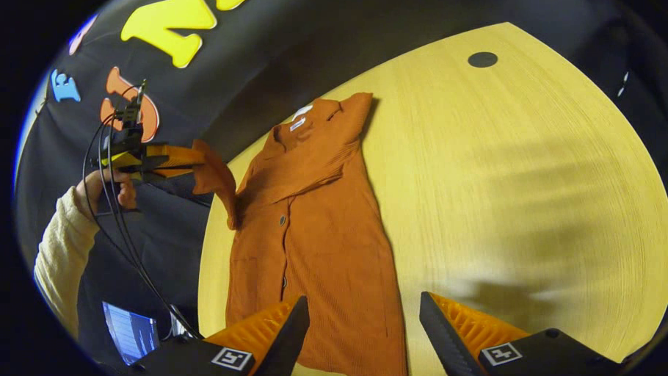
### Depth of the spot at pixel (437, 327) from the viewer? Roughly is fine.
Maybe 9 cm.

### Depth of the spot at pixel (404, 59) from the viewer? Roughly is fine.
Maybe 43 cm.

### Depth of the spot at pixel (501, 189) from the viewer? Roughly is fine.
Maybe 20 cm.

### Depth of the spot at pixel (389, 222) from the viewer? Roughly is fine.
Maybe 29 cm.

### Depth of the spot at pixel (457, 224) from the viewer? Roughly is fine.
Maybe 22 cm.

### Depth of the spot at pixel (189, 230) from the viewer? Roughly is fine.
Maybe 102 cm.

